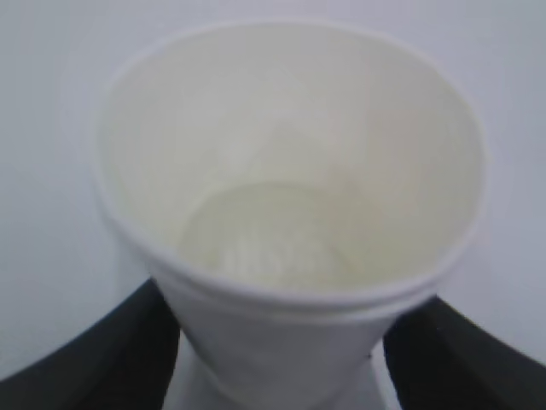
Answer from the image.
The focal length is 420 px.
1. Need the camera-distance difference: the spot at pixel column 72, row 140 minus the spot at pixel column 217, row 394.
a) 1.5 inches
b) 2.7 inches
b
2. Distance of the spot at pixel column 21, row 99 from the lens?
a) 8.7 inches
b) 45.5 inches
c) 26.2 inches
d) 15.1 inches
a
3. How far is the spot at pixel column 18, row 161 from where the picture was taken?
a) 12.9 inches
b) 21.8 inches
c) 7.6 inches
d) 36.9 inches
c
